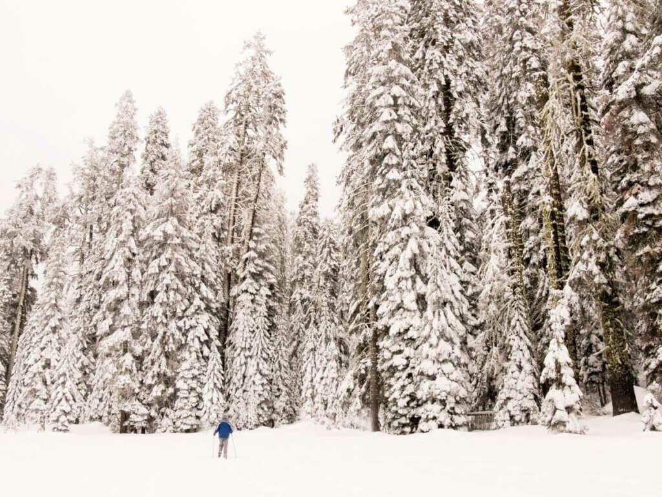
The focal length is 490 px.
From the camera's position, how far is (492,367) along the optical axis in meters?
20.7

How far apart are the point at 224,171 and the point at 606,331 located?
76.9 feet

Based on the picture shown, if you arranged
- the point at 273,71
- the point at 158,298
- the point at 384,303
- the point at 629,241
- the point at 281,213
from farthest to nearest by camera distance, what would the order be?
the point at 281,213 → the point at 273,71 → the point at 158,298 → the point at 384,303 → the point at 629,241

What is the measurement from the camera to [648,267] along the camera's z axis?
49.6 ft

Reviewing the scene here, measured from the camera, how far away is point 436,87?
21.9 meters

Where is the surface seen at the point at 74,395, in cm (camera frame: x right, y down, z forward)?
(-1415, 808, 2702)

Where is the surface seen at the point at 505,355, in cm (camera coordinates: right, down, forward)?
(717, 440, 2014)

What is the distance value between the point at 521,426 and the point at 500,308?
458 cm

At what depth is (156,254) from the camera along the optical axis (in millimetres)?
28172

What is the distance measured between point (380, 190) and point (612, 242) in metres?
9.08

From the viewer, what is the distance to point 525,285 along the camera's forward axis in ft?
71.3

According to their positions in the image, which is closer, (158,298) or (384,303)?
(384,303)

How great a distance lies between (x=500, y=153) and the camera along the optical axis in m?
23.8

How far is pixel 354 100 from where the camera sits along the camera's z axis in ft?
77.3

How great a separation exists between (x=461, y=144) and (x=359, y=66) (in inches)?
248

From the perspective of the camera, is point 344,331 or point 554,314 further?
point 344,331

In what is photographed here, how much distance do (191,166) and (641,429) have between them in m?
30.3

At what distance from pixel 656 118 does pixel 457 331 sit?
983cm

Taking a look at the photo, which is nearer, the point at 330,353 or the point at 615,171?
the point at 615,171

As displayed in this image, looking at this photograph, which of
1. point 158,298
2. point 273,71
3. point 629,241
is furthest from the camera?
point 273,71

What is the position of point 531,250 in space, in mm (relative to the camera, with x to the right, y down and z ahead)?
(9134, 103, 22344)

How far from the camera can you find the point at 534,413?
727 inches

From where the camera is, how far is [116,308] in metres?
27.5
